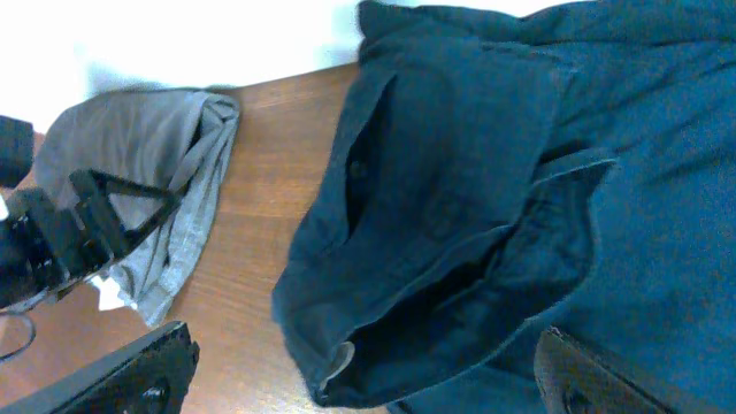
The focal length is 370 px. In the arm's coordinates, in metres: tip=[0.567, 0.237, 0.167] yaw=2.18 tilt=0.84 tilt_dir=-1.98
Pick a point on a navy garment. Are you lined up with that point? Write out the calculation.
Navy garment: pixel (512, 185)
Where the gripper would land if lowered straight down: (499, 322)
Gap right in the picture ≈ 0.023 m
Gap up in the picture ≈ 0.071 m
Picture right, in the arm's axes = (cos(yaw), sin(yaw)) = (cos(2.18), sin(2.18)) = (-0.572, 0.820)
Picture up, in the arm's axes = (-sin(yaw), cos(yaw)) = (-0.820, -0.572)
Move = gap right × picture right + gap up × picture up = 0.023 × (-0.572, 0.820) + 0.071 × (-0.820, -0.572) = (-0.071, -0.022) m
New position = tip + move = (0.567, 0.237) + (-0.071, -0.022) = (0.496, 0.215) m
Distance to move = √((-0.071)² + (-0.022)²) = 0.074 m
Lined up (within 0.02 m)? 0.074 ≥ 0.02, so no
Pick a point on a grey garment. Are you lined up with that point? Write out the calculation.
Grey garment: pixel (152, 137)
Where the gripper would land if lowered straight down: (499, 322)
Gap right in the picture ≈ -0.347 m
Gap up in the picture ≈ 0.189 m
Picture right, in the arm's axes = (cos(yaw), sin(yaw)) = (cos(2.18), sin(2.18)) = (-0.572, 0.820)
Picture up, in the arm's axes = (-sin(yaw), cos(yaw)) = (-0.820, -0.572)
Move = gap right × picture right + gap up × picture up = -0.347 × (-0.572, 0.820) + 0.189 × (-0.820, -0.572) = (0.044, -0.393) m
New position = tip + move = (0.567, 0.237) + (0.044, -0.393) = (0.611, -0.156) m
Distance to move = √(0.044² + (-0.393)²) = 0.395 m
Lined up (within 0.02 m)? 0.395 ≥ 0.02, so no
